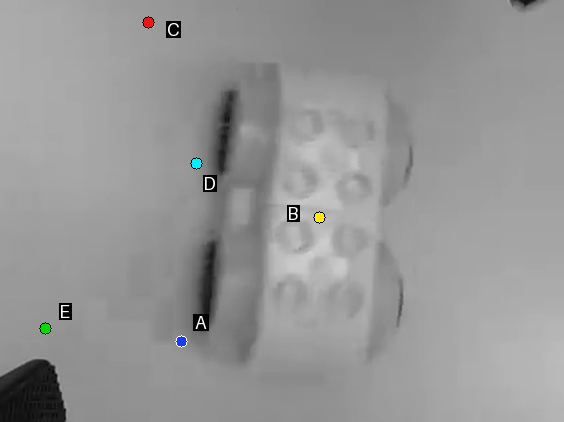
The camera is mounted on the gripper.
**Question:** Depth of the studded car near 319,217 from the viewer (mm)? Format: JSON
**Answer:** {"result_mm": 146}

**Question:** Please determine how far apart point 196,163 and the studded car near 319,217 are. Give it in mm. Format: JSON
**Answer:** {"result_mm": 54}

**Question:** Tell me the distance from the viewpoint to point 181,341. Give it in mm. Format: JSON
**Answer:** {"result_mm": 176}

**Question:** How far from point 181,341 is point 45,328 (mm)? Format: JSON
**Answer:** {"result_mm": 41}

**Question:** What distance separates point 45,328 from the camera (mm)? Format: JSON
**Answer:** {"result_mm": 168}

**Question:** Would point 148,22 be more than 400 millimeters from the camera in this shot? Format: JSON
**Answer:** {"result": false}

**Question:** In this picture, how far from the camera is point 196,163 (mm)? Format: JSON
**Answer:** {"result_mm": 180}

